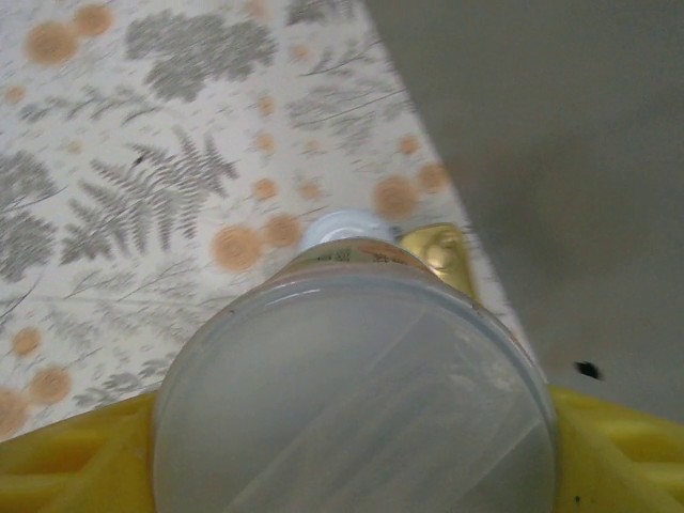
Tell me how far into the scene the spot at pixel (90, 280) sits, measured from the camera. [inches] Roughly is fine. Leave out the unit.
13
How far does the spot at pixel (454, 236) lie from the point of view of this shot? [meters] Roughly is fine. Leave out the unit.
0.33
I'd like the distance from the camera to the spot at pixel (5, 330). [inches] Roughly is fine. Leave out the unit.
13
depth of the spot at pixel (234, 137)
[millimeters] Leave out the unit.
367
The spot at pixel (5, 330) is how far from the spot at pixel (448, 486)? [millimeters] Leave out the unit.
375
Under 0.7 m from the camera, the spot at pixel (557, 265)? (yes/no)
yes
